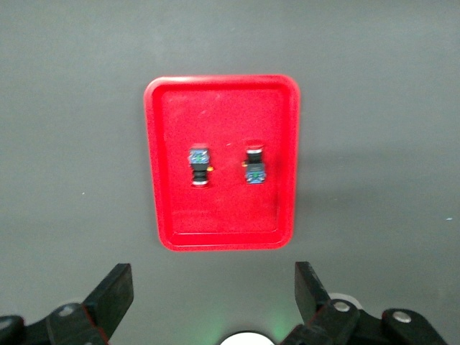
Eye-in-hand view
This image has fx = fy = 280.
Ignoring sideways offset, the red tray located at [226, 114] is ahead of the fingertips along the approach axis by 36.0 centimetres.
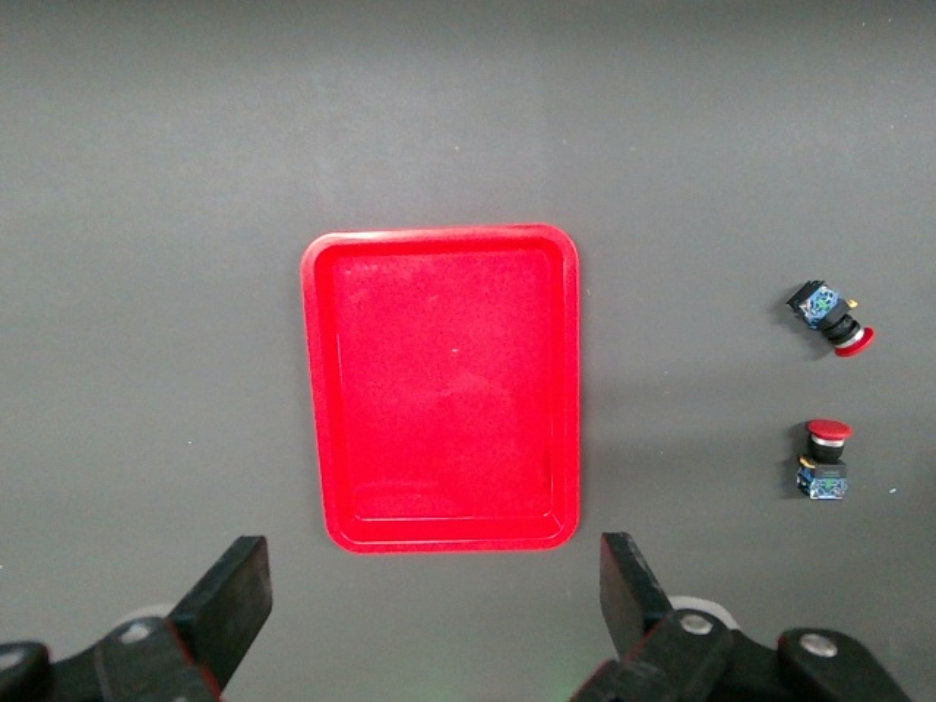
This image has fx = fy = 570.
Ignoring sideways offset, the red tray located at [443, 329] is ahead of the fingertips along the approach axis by 42.1 centimetres.
